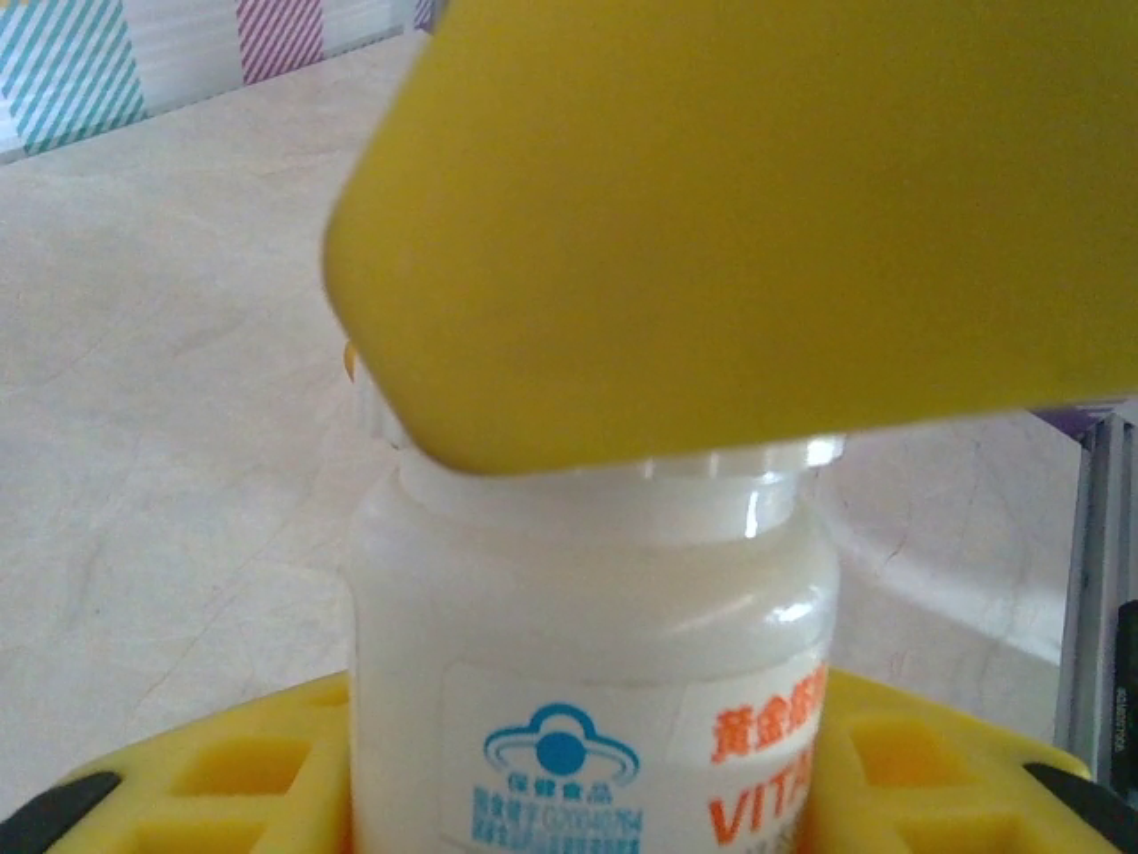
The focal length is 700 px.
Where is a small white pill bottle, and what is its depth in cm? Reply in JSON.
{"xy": [589, 675], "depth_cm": 5.0}
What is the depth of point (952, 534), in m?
0.465
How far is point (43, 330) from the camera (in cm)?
36.9
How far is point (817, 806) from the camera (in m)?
0.061
